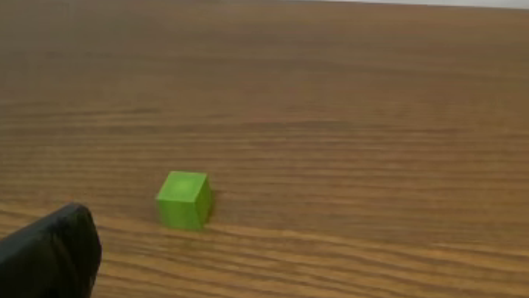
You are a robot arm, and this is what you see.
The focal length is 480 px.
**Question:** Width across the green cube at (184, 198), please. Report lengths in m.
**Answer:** The green cube at (184, 198): about 0.036 metres.

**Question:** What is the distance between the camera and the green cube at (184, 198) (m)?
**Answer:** Somewhere near 0.304 metres.

